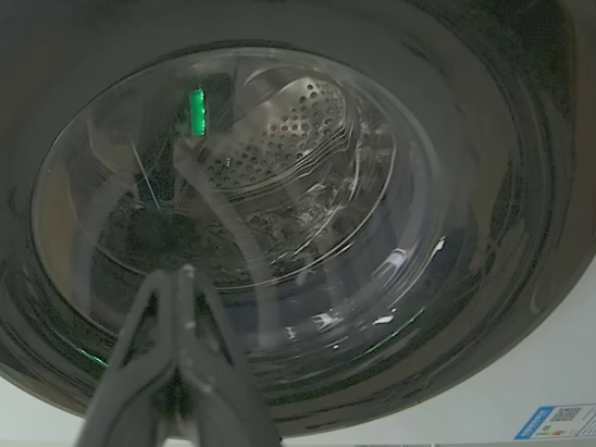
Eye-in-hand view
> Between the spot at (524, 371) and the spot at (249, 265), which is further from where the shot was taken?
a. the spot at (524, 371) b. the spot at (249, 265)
a
